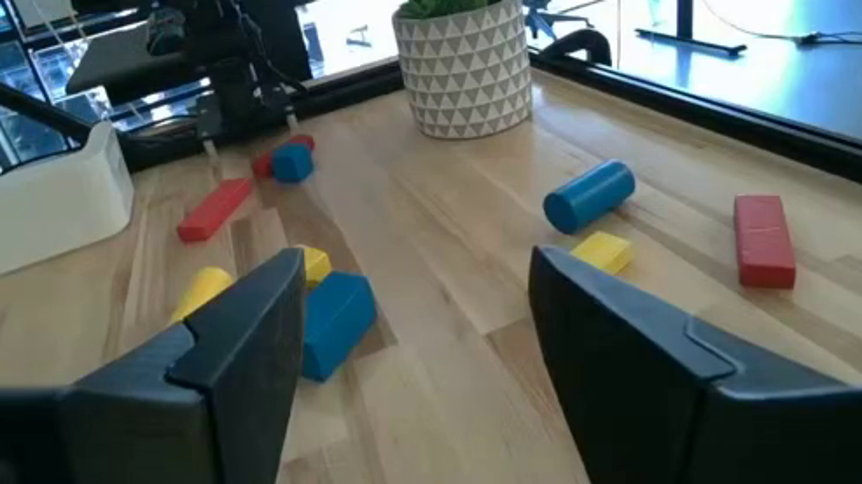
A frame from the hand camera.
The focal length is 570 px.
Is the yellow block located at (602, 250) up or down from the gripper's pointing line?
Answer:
down
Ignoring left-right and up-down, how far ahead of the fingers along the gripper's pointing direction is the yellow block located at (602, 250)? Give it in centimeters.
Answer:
around 21.2 centimeters
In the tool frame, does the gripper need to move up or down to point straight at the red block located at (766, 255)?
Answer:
down
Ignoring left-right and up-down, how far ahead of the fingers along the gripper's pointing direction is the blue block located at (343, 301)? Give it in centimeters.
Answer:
around 19.2 centimeters
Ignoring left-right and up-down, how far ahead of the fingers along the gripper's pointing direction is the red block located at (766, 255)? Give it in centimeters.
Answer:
around 17.9 centimeters
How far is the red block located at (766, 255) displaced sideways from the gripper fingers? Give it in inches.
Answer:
right 8.2 inches
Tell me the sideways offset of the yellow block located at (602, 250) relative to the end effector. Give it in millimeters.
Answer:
right 132 millimeters
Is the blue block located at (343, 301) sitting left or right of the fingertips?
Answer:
left
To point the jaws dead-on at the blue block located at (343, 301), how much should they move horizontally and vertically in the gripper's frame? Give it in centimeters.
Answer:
left 2.6 centimeters, down 13.3 centimeters
